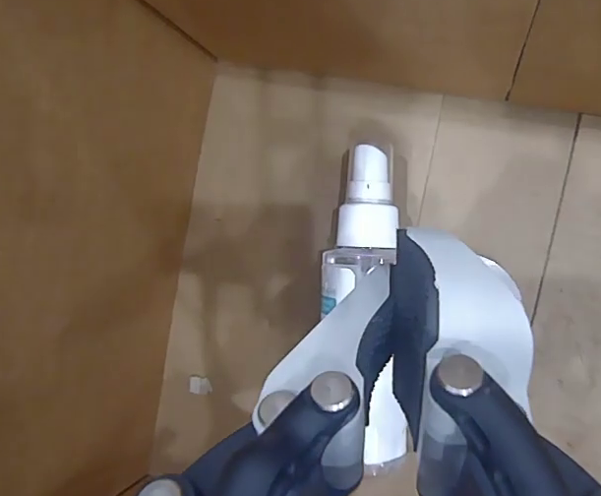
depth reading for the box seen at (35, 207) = 17.0 cm
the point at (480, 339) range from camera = 9.1 cm
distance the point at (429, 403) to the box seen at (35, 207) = 14.4 cm
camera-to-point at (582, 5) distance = 11.5 cm
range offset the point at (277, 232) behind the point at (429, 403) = 16.0 cm
